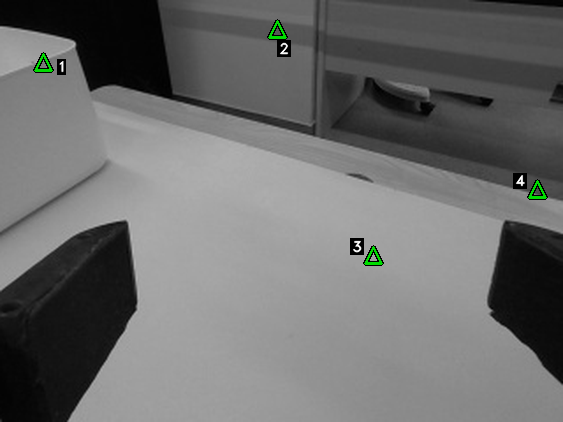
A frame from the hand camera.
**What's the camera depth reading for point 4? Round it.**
~1.4 m

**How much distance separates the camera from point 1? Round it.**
~0.4 m

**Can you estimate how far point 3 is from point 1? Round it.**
~0.4 m

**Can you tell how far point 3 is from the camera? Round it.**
~0.4 m

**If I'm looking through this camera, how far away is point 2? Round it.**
~1.5 m

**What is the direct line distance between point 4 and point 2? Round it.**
~1.2 m

